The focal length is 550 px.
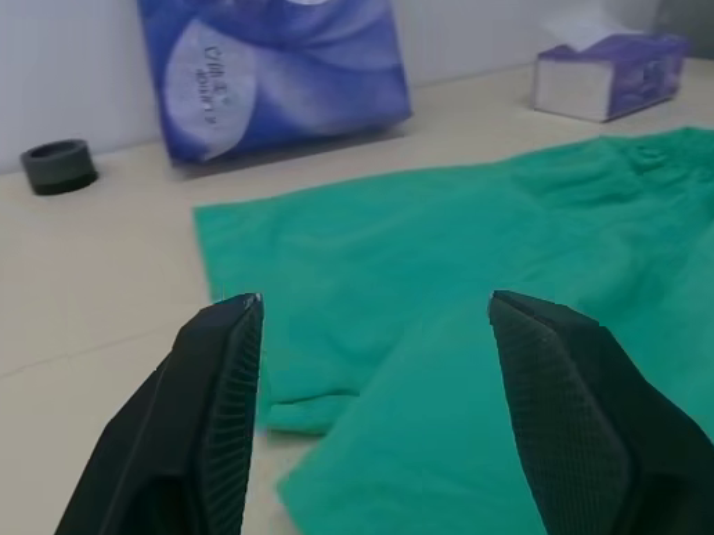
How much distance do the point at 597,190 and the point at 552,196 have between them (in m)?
0.029

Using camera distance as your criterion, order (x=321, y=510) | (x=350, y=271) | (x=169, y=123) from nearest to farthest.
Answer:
1. (x=321, y=510)
2. (x=350, y=271)
3. (x=169, y=123)

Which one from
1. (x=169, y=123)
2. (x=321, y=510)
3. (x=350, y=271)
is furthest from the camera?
(x=169, y=123)

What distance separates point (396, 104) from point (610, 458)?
1.685 feet

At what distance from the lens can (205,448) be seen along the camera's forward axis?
0.206 ft

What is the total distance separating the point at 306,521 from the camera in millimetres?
149

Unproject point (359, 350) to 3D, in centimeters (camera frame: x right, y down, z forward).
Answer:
(0.1, 3.8, 25.0)

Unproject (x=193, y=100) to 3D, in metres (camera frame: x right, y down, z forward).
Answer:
(-0.149, -0.153, 0.488)

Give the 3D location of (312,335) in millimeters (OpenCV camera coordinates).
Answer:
(-21, 32, 262)

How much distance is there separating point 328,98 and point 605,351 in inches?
19.08

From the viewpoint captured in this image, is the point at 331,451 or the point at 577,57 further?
the point at 577,57

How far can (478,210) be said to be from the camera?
1.168ft

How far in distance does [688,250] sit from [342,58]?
0.357 metres

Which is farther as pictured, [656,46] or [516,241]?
[656,46]

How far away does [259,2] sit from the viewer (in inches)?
19.72

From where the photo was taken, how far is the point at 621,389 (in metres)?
0.069

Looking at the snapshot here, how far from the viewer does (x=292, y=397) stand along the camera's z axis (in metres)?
0.225

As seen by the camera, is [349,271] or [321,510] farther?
[349,271]

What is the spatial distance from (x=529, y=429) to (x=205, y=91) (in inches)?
18.64

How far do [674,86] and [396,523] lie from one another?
2.022ft

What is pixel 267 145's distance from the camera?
20.51 inches

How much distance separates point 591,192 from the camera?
1.208 feet

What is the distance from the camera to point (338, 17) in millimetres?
523
